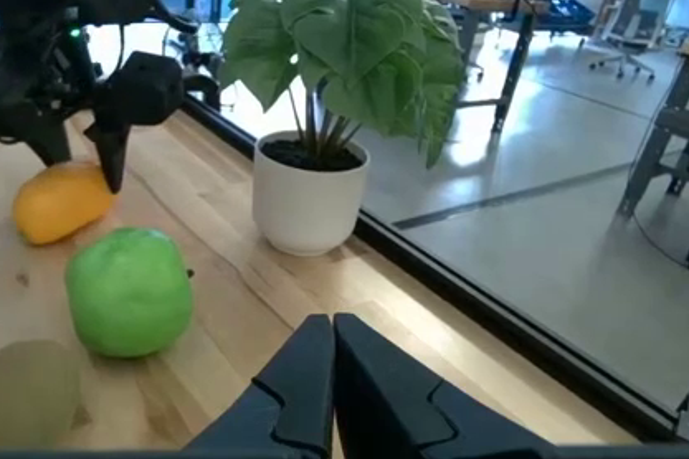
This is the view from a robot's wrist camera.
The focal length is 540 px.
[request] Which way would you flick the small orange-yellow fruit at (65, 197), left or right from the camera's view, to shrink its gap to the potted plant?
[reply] Right
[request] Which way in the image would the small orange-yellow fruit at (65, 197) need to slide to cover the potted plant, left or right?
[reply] Right
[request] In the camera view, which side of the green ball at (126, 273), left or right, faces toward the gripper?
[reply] Right
